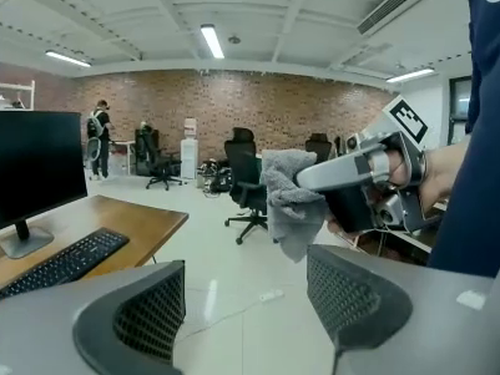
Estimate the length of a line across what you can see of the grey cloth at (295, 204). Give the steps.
Real size ~ 5.6 cm
Edges: (269, 208), (323, 200)
Size in pixels = sqrt((323 - 269)**2 + (208 - 200)**2) = 55 px
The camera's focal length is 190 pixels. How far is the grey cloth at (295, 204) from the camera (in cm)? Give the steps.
Depth = focal length * real size / size in pixels = 190 * 5.6 / 55 = 19.3 cm
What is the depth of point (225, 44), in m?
3.435
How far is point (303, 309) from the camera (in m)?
1.028
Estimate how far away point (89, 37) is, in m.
2.676
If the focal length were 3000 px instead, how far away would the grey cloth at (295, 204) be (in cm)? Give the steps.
Depth = focal length * real size / size in pixels = 3000 * 5.6 / 55 = 305.5 cm
